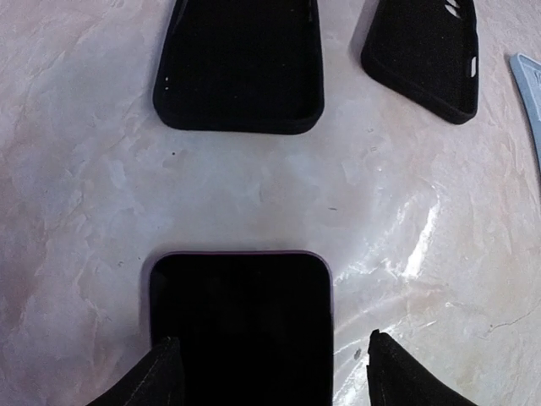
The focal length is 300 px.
(1) I need to point straight at the black phone case @ (421, 48). How much left/right, how much up/down, in centimeters? Tell me briefly.
Solution: Move 9.2 centimetres right and 10.6 centimetres up.
(2) Is the gripper going to be short of the black phone case @ (421, 48) even after moving 5 centimetres in the direction it points? Write 1 for yes and 0 for no.
Solution: 1
